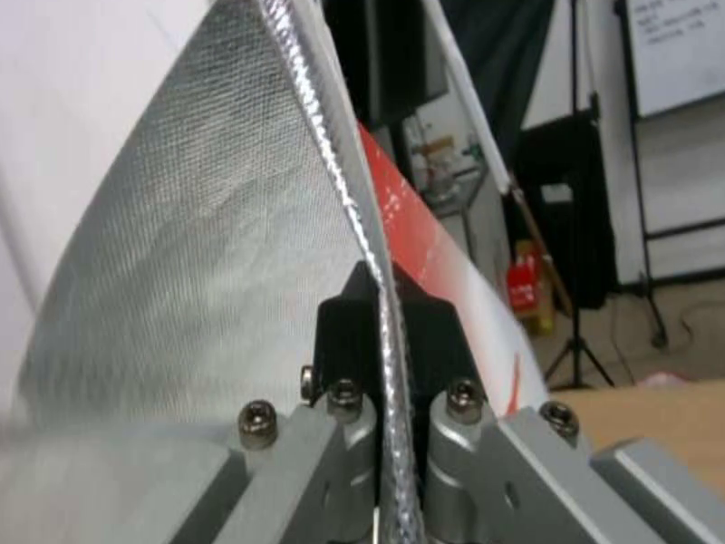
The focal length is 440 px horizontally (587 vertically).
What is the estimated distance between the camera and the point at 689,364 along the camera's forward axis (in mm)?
2252

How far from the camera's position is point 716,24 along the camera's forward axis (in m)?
1.93

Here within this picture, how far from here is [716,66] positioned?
1958mm

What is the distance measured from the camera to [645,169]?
2372 millimetres

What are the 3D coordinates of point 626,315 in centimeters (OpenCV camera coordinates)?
(147.1, 18.3, 250.7)

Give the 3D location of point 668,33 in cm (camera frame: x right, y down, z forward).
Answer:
(136.1, -79.9, 200.0)

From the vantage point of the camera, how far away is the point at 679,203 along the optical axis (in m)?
2.35

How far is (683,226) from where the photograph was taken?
93.00 inches

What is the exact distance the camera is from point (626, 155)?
7.720ft

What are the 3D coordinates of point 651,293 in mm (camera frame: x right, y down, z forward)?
(1587, 87, 2477)

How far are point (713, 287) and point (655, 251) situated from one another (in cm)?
30.9

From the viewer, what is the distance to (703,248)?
92.52 inches

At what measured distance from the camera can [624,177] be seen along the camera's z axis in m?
2.38
